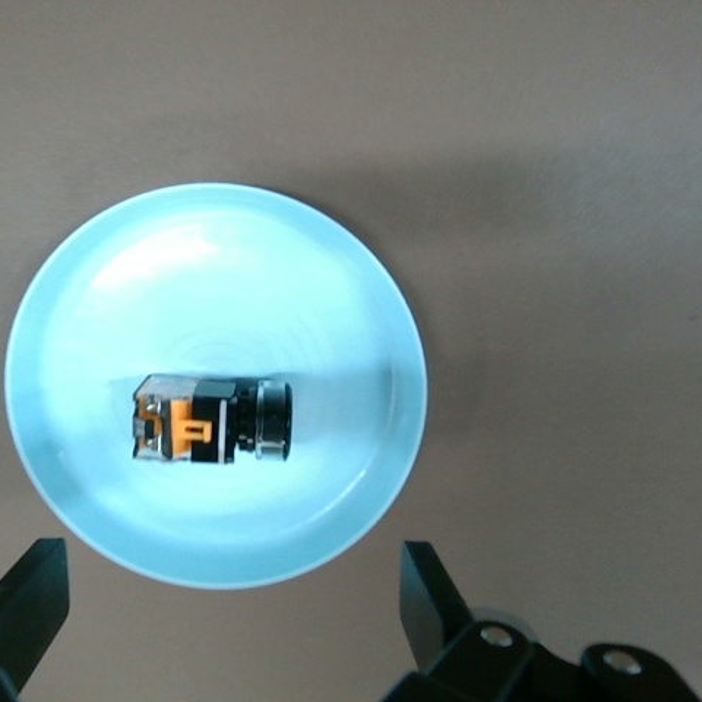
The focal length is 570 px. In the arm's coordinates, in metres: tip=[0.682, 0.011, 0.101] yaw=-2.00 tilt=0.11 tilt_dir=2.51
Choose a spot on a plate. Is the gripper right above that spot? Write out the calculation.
Plate: at (89, 293)
Where the gripper would land: (252, 446)
Offset right in the picture ≈ -0.069 m
Offset up in the picture ≈ 0.073 m
Picture right, in the arm's axes = (cos(yaw), sin(yaw)) = (cos(-2.00), sin(-2.00)) = (-0.416, -0.909)
Picture up, in the arm's axes = (-sin(yaw), cos(yaw)) = (0.909, -0.416)
Move = offset right × picture right + offset up × picture up = -0.069 × (-0.416, -0.909) + 0.073 × (0.909, -0.416) = (0.095, 0.032) m
Target = tip + move = (0.682, 0.011) + (0.095, 0.032) = (0.777, 0.043) m
Length of the move = √(0.095² + 0.032²) = 0.100 m
Lined up (within 0.02 m)? 0.100 ≥ 0.02, so no
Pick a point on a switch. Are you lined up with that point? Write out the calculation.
Switch: at (214, 421)
Where the gripper would land: (252, 446)
Offset right in the picture ≈ -0.013 m
Offset up in the picture ≈ 0.023 m
Picture right, in the arm's axes = (cos(yaw), sin(yaw)) = (cos(-2.00), sin(-2.00)) = (-0.416, -0.909)
Picture up, in the arm's axes = (-sin(yaw), cos(yaw)) = (0.909, -0.416)
Move = offset right × picture right + offset up × picture up = -0.013 × (-0.416, -0.909) + 0.023 × (0.909, -0.416) = (0.026, 0.002) m
Target = tip + move = (0.682, 0.011) + (0.026, 0.002) = (0.708, 0.013) m
Length of the move = √(0.026² + 0.002²) = 0.026 m
Lined up (within 0.02 m)? 0.026 ≥ 0.02, so no
